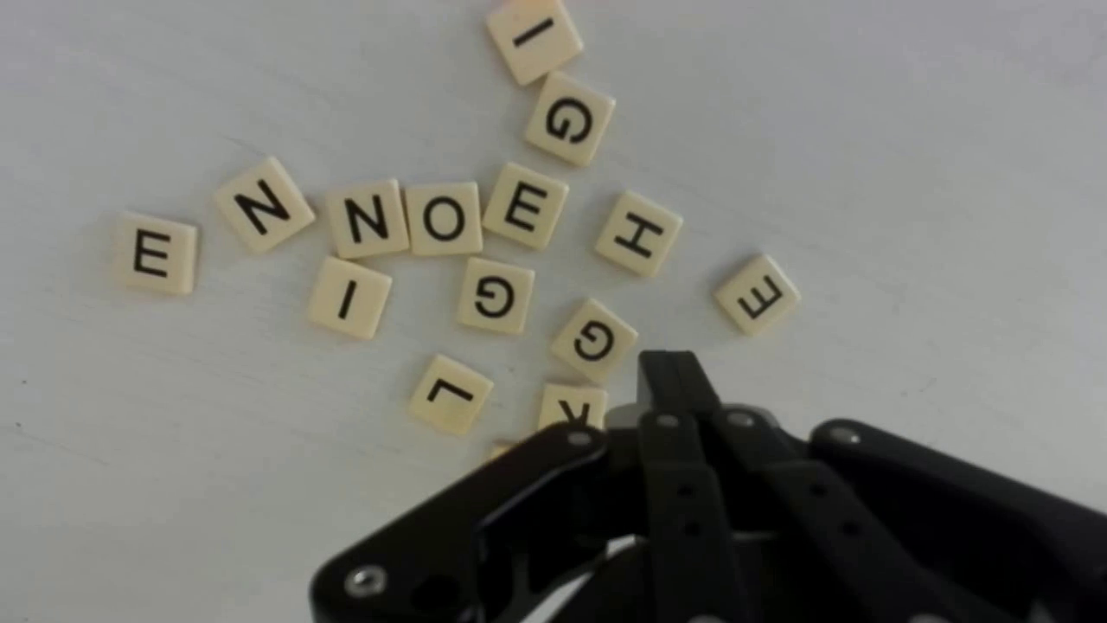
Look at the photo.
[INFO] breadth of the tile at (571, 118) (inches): 0.7
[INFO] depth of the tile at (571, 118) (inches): 6.4
